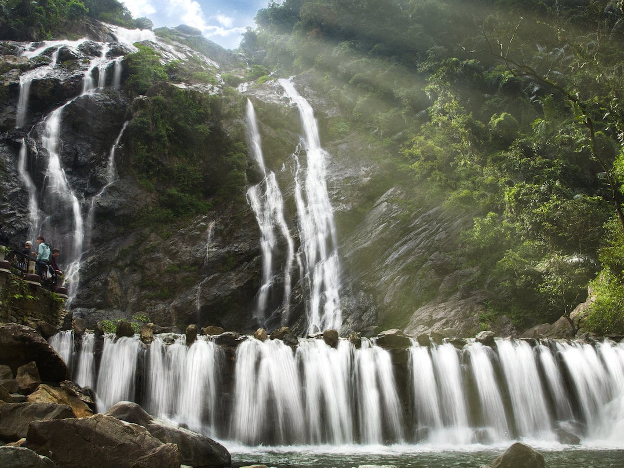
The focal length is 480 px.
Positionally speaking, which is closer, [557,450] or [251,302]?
[557,450]

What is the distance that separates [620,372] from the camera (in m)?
15.9

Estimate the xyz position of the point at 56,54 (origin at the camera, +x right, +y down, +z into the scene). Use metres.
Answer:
(-20.42, -14.36, 37.72)

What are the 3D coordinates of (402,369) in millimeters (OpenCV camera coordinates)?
(3049, 4605, 16546)

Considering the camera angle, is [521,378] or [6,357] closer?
[6,357]

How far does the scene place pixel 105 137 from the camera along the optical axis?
3309 cm

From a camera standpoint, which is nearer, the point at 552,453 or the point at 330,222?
the point at 552,453

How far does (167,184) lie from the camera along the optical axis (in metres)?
33.4

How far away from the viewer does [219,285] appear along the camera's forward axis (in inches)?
1113

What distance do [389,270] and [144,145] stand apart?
18.9 meters

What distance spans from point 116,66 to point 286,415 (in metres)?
31.4

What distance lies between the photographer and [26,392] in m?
10.1

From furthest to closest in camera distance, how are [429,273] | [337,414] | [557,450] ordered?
1. [429,273]
2. [337,414]
3. [557,450]

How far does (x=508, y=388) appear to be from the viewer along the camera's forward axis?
54.5 ft

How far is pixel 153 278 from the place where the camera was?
1130 inches

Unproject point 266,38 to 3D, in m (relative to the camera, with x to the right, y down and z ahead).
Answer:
(-5.59, -23.73, 59.10)

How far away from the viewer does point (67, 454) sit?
6.11 metres

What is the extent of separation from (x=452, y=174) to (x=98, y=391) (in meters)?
25.6

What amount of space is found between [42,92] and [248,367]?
91.1ft

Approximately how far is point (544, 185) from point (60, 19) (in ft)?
150

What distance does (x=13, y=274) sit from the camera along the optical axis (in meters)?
15.7

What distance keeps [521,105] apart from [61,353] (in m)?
35.1

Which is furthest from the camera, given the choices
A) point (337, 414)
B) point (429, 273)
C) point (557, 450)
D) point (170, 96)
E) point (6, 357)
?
point (170, 96)
